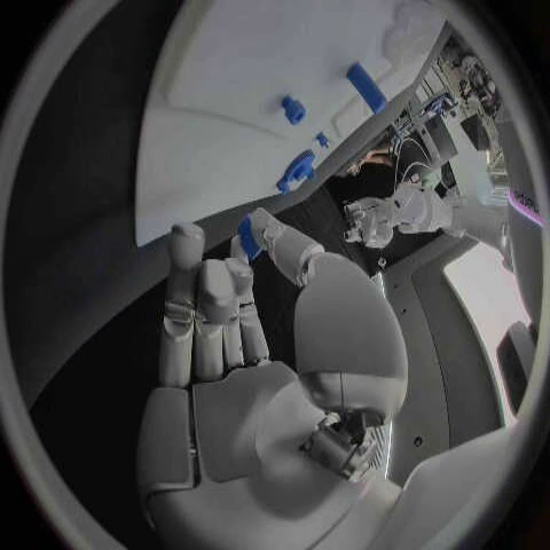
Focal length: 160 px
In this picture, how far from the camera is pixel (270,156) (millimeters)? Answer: about 162 millimeters
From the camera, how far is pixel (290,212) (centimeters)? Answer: about 131.5 centimeters
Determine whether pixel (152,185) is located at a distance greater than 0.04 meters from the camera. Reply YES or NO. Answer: YES
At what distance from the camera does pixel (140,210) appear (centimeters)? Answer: about 8.3 centimeters
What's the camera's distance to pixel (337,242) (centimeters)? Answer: about 200.5 centimeters
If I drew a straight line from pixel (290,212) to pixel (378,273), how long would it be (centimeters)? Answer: about 281.6 centimeters
